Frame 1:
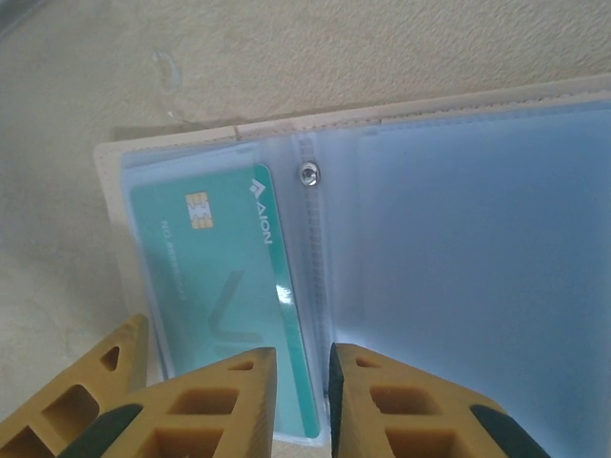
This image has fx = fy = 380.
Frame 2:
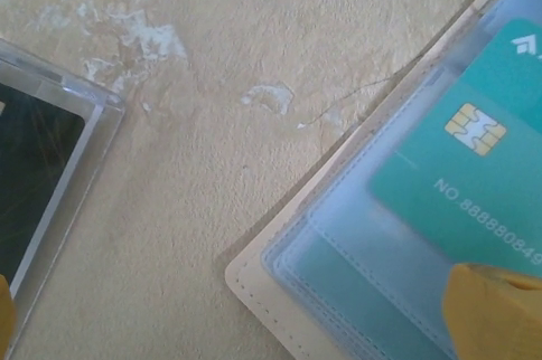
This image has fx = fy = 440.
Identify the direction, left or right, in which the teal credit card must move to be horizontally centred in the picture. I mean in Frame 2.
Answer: left
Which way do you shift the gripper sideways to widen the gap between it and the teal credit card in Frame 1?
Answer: right
